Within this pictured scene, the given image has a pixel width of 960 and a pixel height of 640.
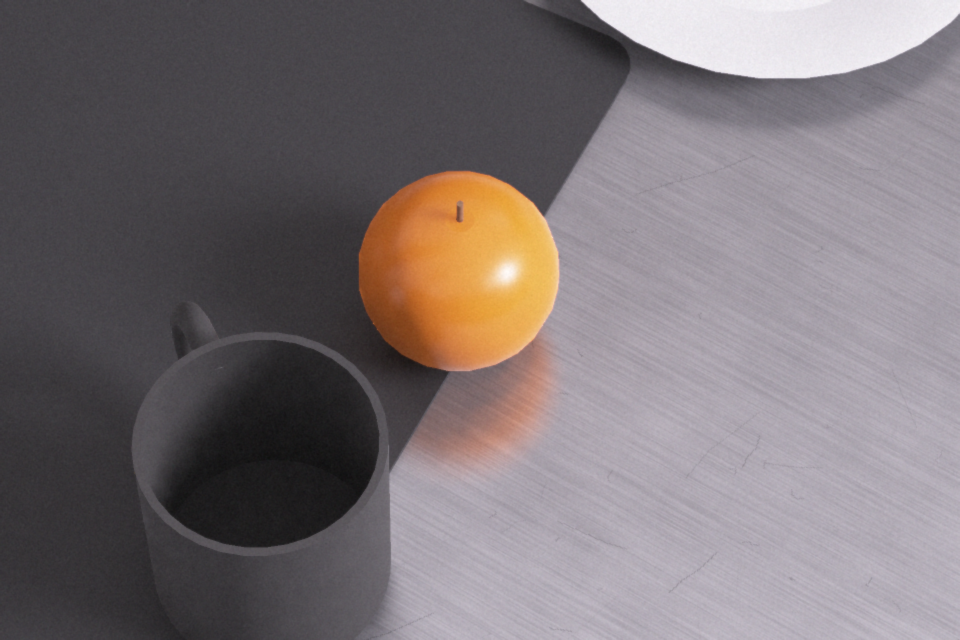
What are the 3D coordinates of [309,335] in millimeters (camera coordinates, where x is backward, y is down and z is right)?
(-1011, 6, -63)

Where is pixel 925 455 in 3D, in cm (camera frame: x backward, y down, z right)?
(-99.2, 4.9, 16.2)

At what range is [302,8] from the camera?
1.092 m

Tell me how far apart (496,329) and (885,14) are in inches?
9.15

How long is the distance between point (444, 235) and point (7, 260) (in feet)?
0.590

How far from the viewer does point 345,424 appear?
936mm

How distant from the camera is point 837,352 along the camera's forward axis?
1014 mm

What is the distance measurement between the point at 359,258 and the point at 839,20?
23.2 cm

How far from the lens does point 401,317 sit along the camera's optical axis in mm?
962

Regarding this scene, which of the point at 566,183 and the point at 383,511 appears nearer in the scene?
the point at 383,511

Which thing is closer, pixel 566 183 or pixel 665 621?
pixel 665 621

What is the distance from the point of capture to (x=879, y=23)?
42.45 inches

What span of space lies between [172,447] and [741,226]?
246mm

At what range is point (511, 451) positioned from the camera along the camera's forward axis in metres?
0.990

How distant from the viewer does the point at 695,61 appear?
3.485 ft

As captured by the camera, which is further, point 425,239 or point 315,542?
point 425,239

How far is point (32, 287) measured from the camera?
3.347 feet
